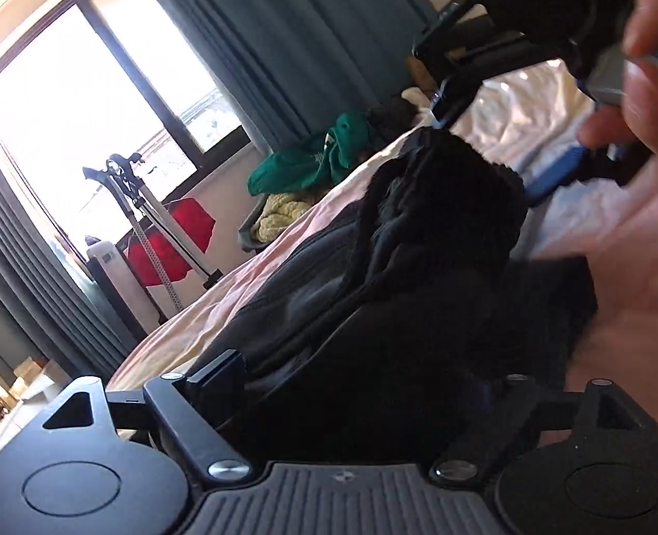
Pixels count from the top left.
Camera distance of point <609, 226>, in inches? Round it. Approximately 7 inches.
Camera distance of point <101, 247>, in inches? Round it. Approximately 44 inches.
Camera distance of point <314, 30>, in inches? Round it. Approximately 65 inches.
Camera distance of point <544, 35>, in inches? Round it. Approximately 5 inches.
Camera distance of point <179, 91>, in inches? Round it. Approximately 68 inches.
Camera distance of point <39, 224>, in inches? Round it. Approximately 59 inches.
